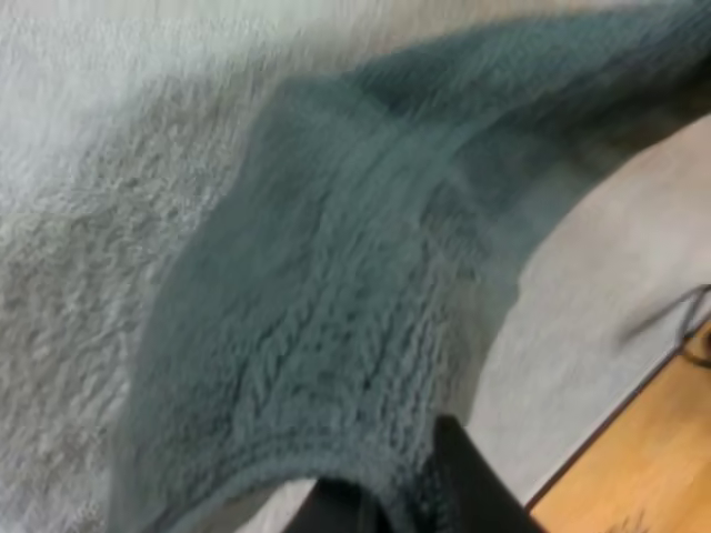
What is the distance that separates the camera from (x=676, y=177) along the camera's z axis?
0.47 meters

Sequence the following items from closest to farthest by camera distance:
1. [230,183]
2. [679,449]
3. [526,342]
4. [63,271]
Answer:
[63,271] → [230,183] → [526,342] → [679,449]

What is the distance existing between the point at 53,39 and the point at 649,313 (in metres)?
0.38

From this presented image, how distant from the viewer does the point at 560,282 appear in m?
0.40

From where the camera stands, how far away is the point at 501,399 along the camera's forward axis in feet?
1.24

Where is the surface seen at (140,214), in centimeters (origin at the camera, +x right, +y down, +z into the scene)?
(-9.1, -2.6, 27.0)

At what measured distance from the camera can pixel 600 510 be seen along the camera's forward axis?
425mm

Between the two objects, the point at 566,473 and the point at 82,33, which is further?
the point at 566,473

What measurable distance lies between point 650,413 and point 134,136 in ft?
1.20

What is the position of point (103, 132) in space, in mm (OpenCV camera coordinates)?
(-102, -56, 263)

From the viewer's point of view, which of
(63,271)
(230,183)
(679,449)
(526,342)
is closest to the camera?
(63,271)

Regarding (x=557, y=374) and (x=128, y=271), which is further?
(x=557, y=374)

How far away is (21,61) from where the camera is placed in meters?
0.25

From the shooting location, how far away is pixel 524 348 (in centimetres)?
38.8

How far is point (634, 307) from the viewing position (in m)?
0.44

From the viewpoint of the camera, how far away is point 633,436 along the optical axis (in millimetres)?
443

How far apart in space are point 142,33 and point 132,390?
0.14 metres

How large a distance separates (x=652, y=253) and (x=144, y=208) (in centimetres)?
33.1

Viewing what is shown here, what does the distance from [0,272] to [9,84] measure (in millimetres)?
68

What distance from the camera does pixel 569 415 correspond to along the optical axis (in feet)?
1.34

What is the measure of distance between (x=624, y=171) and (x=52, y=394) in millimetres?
352

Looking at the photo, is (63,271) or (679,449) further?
(679,449)

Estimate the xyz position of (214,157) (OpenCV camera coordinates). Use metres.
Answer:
(-0.065, -0.052, 0.287)
